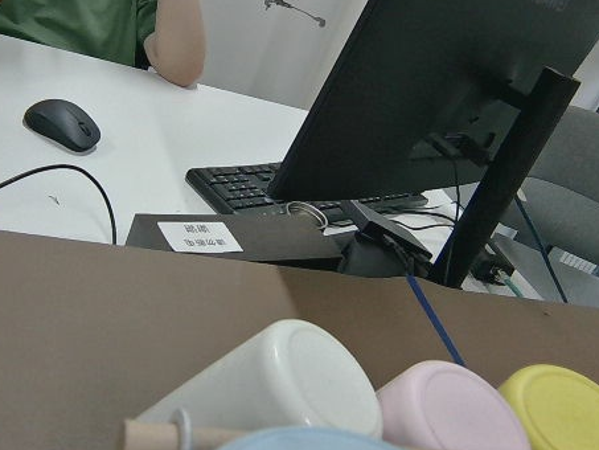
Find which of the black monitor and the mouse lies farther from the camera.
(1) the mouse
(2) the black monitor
(1) the mouse
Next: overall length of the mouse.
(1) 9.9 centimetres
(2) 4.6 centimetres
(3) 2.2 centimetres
(1) 9.9 centimetres
